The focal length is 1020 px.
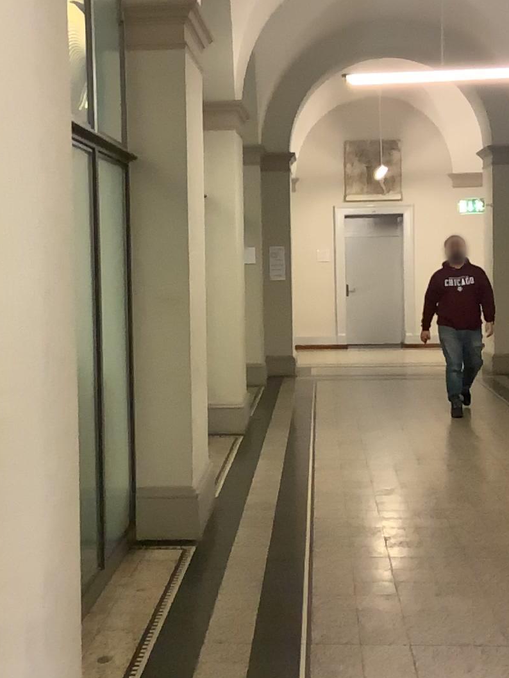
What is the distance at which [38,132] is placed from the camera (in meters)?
2.78

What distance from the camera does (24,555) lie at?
265 cm

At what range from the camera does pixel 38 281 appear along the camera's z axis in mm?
2773

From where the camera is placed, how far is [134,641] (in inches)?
165

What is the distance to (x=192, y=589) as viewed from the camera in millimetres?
4894

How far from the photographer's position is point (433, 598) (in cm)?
470
